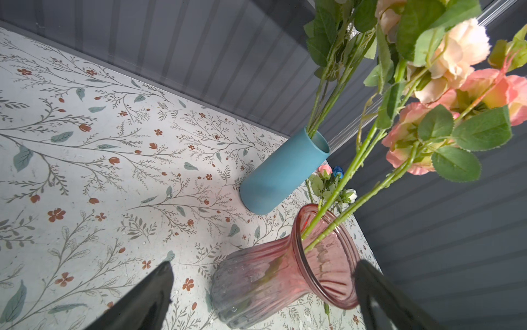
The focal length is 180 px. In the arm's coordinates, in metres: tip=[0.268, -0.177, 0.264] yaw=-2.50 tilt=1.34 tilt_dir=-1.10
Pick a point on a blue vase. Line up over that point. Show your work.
Blue vase: at (281, 174)
Spot straight below the gripper: below the image
Error right in the image ≈ 0.122 m
Error up in the image ≈ 0.218 m
Image right, in the arm's axes = (cos(yaw), sin(yaw)) = (cos(-2.50), sin(-2.50)) = (-0.801, -0.598)
Image up, in the arm's axes = (-sin(yaw), cos(yaw)) = (0.598, -0.801)
Move = error right × image right + error up × image up = 0.122 × (-0.801, -0.598) + 0.218 × (0.598, -0.801) = (0.033, -0.248) m
New position = tip + move = (0.268, -0.177) + (0.033, -0.248) = (0.301, -0.425) m
Length of the move = √(0.033² + (-0.248)²) = 0.250 m
Lined up to begin with (within 0.02 m)? 0.250 ≥ 0.02, so no
